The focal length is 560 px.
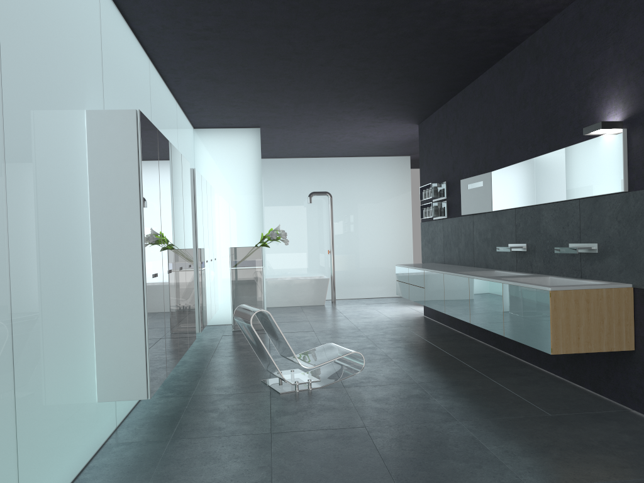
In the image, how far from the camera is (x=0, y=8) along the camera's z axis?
2876 mm

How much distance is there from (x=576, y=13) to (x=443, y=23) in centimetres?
128

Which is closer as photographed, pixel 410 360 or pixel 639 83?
pixel 639 83

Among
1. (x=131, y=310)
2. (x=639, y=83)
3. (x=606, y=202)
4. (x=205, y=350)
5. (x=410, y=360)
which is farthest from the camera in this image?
(x=205, y=350)

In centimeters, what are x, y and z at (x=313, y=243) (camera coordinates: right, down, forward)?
(-22, -26, 1472)

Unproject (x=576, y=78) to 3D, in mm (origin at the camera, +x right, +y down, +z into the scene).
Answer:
(2481, -1704, 5438)

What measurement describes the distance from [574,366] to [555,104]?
8.93 ft

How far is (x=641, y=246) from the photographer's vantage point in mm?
4540

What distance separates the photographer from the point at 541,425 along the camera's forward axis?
4457mm

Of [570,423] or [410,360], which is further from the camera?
[410,360]

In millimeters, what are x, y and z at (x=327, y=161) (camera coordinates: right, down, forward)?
(141, -2439, 14729)

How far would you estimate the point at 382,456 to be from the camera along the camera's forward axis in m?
3.91

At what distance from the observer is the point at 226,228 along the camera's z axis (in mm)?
10709

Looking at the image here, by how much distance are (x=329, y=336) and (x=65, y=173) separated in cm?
590

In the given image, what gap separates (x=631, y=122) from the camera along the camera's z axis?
464 cm

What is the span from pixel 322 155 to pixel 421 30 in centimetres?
839

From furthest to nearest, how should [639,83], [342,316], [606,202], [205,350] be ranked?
[342,316] → [205,350] → [606,202] → [639,83]

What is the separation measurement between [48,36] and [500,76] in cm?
551

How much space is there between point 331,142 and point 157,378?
29.3 ft

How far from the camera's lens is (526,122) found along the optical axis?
649 centimetres

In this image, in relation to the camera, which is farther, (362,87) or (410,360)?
(362,87)

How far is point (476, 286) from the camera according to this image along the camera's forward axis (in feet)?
20.5

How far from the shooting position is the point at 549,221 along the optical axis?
237 inches
